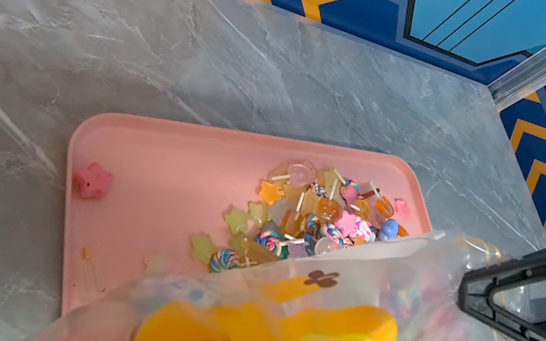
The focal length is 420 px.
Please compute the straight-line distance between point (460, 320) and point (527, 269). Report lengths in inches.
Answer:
About 1.6 in
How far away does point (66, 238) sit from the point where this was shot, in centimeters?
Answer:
About 27.9 cm
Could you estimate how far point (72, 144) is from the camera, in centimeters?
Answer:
About 30.2 cm
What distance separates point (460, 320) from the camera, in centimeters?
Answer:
About 20.2 cm
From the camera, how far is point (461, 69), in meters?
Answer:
About 0.747 m
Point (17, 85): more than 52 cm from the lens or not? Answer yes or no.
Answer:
No
